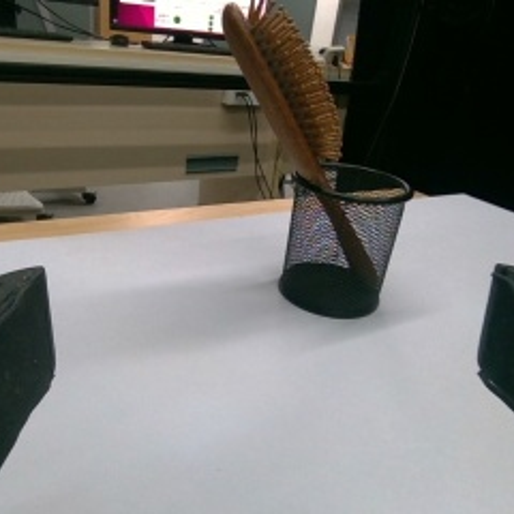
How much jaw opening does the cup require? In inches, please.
2.9
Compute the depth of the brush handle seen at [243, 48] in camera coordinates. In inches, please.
10.8
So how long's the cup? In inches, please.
4.9
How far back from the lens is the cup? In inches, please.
12.5
